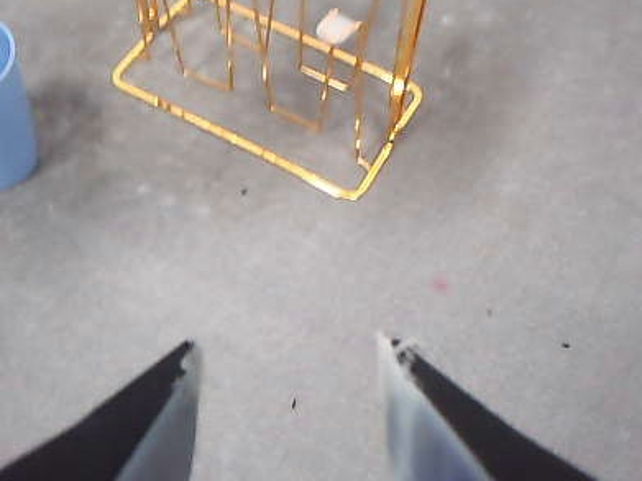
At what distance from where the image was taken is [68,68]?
0.594 m

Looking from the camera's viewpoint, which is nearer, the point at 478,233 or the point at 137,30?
the point at 478,233

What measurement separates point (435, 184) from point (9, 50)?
1.026ft

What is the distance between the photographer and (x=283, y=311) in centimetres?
49.9

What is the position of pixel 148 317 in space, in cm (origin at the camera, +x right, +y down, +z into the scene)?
(-11.4, 5.1, 48.9)

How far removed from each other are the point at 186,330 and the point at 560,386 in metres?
0.245

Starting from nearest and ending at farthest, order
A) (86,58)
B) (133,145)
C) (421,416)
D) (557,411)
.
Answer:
(421,416) < (557,411) < (133,145) < (86,58)

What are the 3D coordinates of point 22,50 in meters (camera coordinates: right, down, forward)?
(-0.246, -0.157, 0.601)

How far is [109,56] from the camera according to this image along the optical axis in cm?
60.4

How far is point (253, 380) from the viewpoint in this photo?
47.3 centimetres

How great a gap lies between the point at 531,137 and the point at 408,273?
6.48 inches

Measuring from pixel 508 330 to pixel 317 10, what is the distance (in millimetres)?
326

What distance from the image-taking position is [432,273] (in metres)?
0.521

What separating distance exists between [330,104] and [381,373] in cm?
22.7

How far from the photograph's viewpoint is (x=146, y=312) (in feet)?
1.612

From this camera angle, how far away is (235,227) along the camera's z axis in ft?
1.735

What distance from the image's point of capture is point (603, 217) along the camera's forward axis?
21.80 inches

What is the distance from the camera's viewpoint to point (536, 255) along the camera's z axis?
533mm

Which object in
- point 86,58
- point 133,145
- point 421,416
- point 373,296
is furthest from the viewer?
point 86,58

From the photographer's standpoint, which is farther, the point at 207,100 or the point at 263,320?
the point at 207,100

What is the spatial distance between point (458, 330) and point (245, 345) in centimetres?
14.3

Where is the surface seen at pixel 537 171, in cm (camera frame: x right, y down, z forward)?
(16.6, -5.3, 57.2)

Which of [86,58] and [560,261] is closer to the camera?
[560,261]
